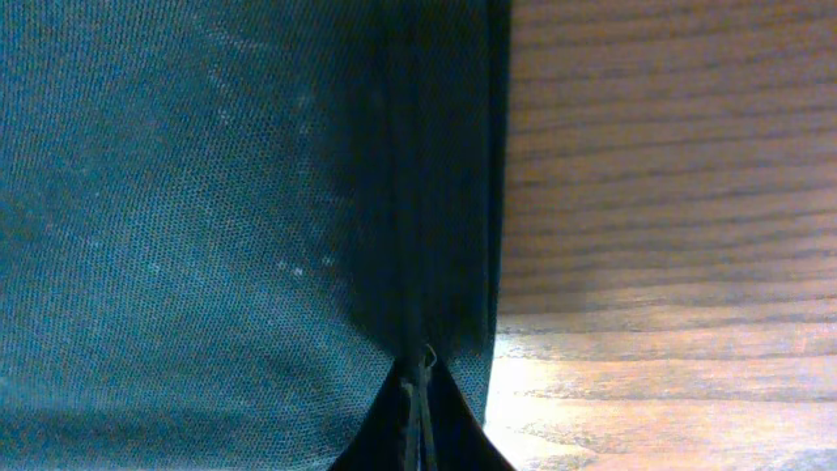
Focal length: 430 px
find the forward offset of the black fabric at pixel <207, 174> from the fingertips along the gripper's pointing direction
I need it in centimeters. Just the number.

1.6

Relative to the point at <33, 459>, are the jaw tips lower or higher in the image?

higher

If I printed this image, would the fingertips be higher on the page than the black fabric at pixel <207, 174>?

no

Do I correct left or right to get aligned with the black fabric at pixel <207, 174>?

left

